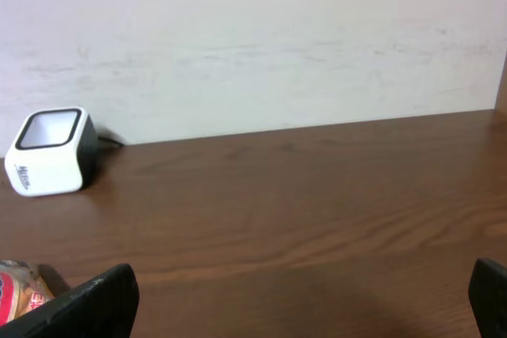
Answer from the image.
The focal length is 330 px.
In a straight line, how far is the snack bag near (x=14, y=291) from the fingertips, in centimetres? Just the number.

27

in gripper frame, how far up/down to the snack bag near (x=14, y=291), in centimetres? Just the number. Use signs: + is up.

-11

